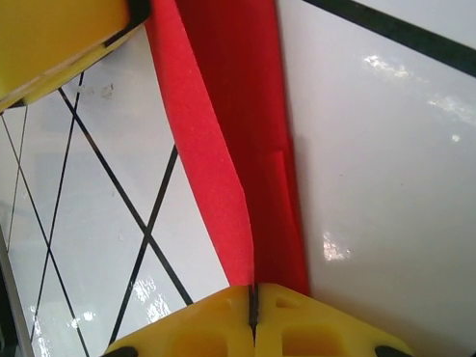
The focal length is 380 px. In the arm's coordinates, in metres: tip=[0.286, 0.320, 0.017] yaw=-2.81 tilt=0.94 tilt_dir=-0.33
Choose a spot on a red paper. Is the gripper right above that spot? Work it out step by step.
Red paper: pixel (213, 31)
Spot straight below the gripper: (276, 300)
Error right in the picture ≈ -0.011 m
Error up in the picture ≈ 0.072 m
Picture right, in the arm's axes = (cos(yaw), sin(yaw)) = (cos(-2.81), sin(-2.81)) = (-0.946, -0.326)
Picture up, in the arm's axes = (-sin(yaw), cos(yaw)) = (0.326, -0.946)
Move = error right × picture right + error up × picture up = -0.011 × (-0.946, -0.326) + 0.072 × (0.326, -0.946) = (0.034, -0.065) m
New position = tip + move = (0.286, 0.320) + (0.034, -0.065) = (0.320, 0.255) m
Length of the move = √(0.034² + (-0.065)²) = 0.073 m
Lined up (within 0.02 m)? 0.073 ≥ 0.02, so no
